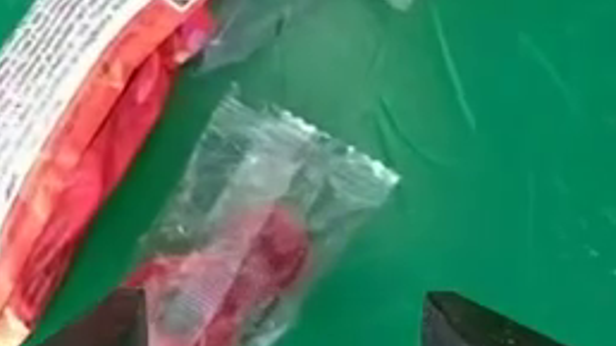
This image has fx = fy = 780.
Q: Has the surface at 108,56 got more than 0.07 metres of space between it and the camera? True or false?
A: true
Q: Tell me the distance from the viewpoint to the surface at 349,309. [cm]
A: about 16 centimetres
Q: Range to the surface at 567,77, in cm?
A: about 17 centimetres
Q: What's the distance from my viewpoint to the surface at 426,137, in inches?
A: about 6 inches
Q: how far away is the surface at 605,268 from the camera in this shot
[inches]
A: about 7 inches
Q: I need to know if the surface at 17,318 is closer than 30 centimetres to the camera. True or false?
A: true
